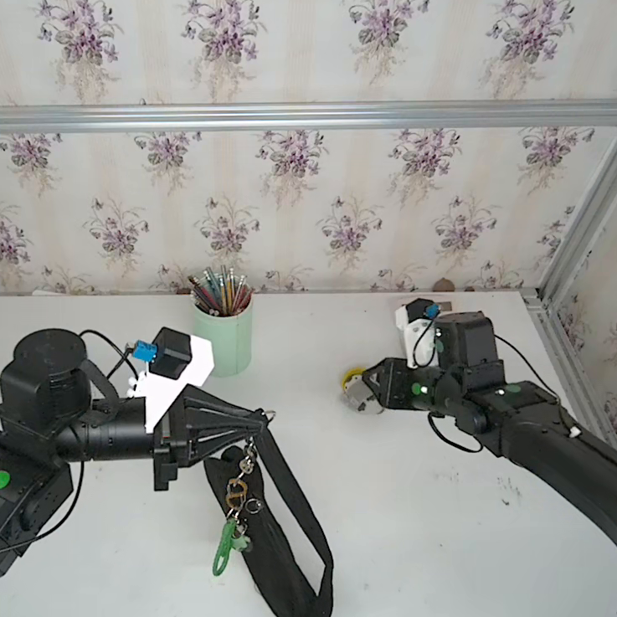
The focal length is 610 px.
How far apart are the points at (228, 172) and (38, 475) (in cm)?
73.9
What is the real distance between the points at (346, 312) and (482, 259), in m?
0.300
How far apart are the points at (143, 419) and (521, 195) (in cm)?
89.9
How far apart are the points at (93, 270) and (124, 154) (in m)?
0.270
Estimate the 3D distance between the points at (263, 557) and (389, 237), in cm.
68.9
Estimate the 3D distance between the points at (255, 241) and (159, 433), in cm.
73.0
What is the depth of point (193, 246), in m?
1.193
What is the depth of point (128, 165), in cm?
107.0
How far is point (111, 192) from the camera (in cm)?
110.8
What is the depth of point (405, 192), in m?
1.114
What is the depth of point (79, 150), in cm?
104.6
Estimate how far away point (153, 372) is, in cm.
49.5
